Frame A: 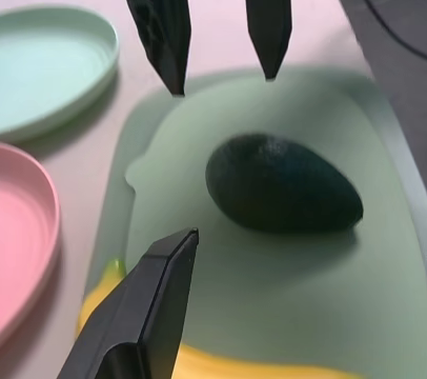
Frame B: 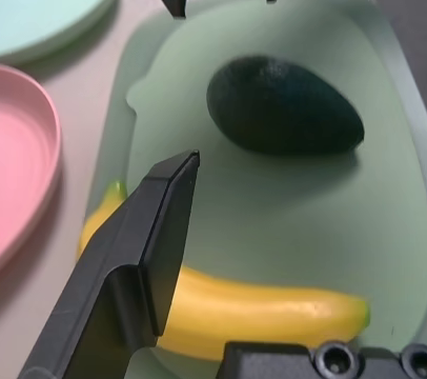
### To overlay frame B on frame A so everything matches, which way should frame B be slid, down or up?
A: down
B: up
A

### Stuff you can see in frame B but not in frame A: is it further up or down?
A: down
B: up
A

